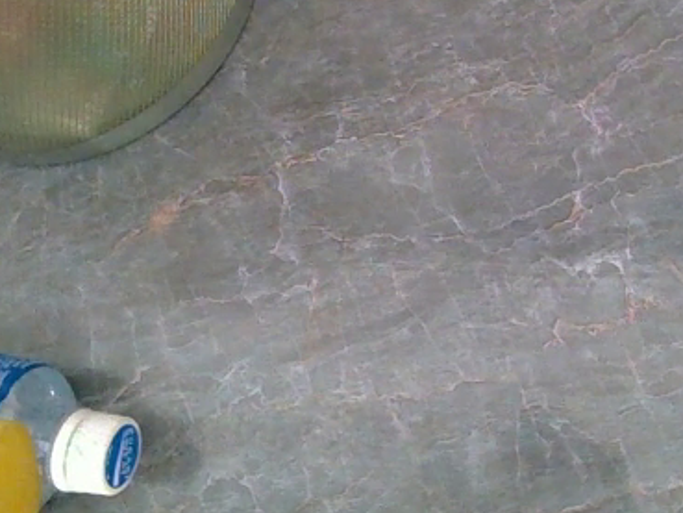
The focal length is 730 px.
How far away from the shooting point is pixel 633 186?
0.30 m

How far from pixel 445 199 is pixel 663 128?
0.335ft

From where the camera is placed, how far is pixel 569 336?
298 mm

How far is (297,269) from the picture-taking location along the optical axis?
1.099 ft

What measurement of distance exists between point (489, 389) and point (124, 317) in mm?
172

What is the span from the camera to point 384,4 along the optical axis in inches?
14.10

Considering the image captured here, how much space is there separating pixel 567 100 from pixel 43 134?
0.25 metres

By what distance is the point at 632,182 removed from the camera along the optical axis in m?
0.31

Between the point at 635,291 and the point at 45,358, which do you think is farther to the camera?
the point at 45,358

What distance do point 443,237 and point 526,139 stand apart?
5.9cm

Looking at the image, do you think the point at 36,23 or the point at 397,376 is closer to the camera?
the point at 36,23

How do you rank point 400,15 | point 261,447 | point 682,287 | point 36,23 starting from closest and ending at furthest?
point 36,23
point 682,287
point 261,447
point 400,15

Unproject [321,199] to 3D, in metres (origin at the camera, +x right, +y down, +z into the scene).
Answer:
(-0.009, -0.027, 0.341)

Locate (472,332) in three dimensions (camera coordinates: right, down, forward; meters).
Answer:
(0.056, 0.032, 0.308)

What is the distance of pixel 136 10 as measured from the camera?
0.982ft

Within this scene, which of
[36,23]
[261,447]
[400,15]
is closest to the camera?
[36,23]

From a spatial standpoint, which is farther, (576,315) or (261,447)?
(261,447)

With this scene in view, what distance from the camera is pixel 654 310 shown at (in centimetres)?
29.2

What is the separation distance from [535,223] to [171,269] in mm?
171

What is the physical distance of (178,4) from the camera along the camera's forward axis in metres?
0.32

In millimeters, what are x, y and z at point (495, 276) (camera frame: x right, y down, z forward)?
(67, 9, 311)

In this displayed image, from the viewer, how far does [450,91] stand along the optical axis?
0.34 m
